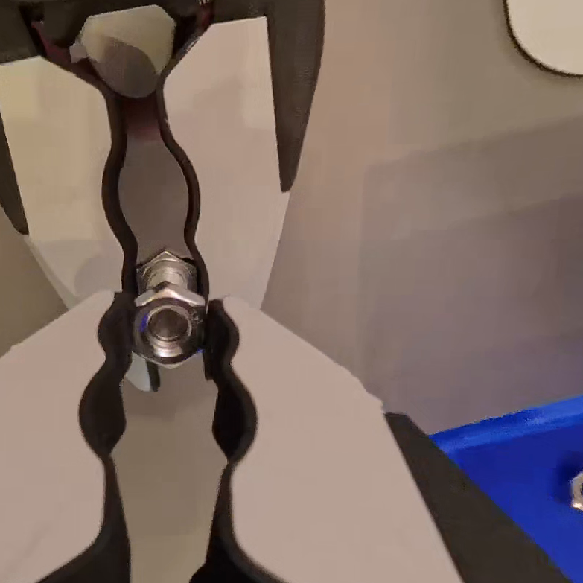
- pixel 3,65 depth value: 138 millimetres
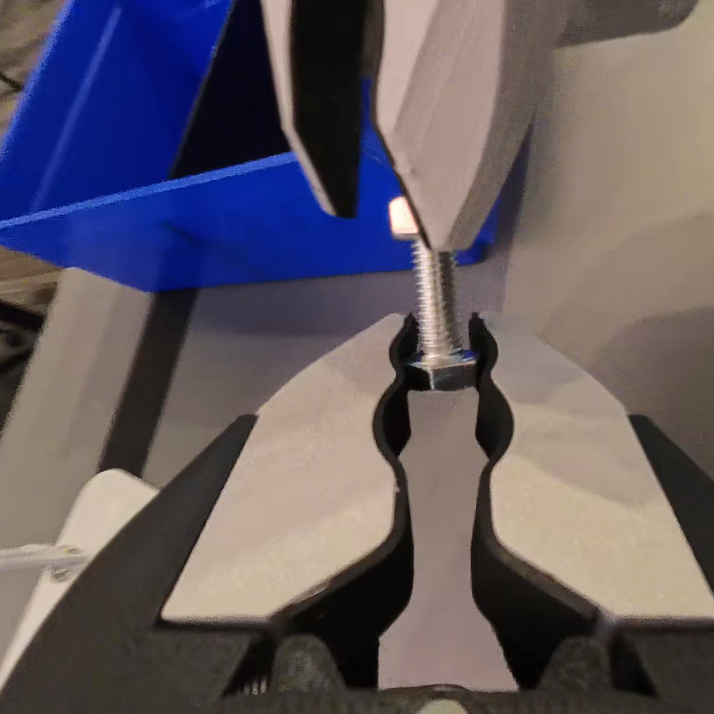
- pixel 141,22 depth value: 413 millimetres
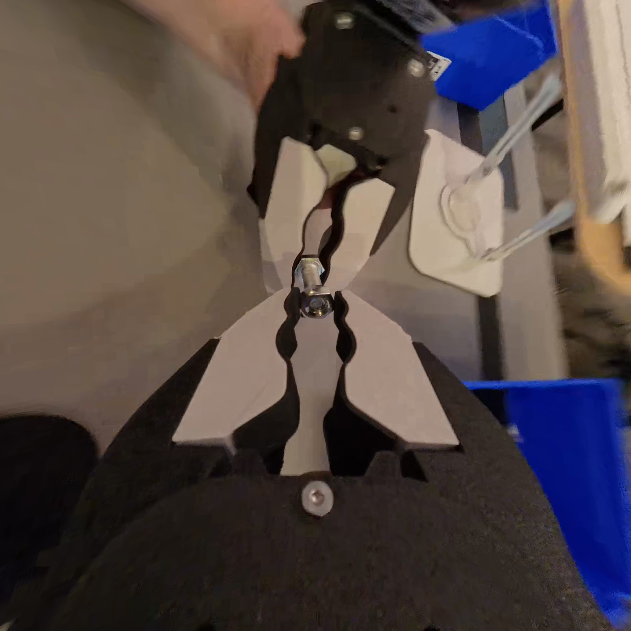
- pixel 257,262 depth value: 270 millimetres
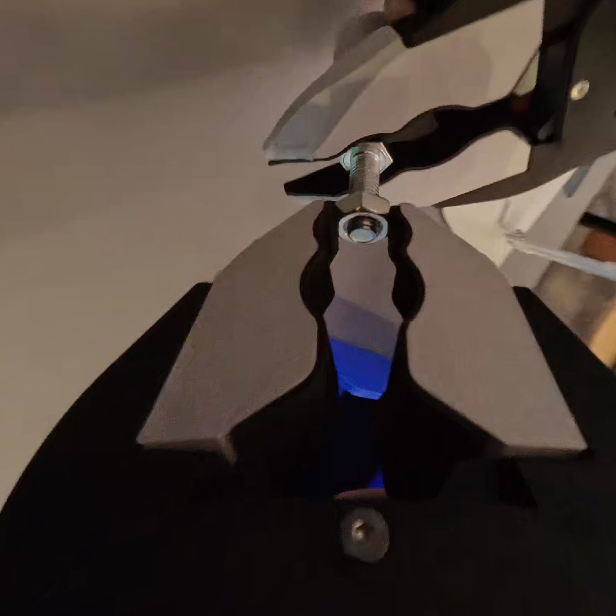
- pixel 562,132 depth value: 131 millimetres
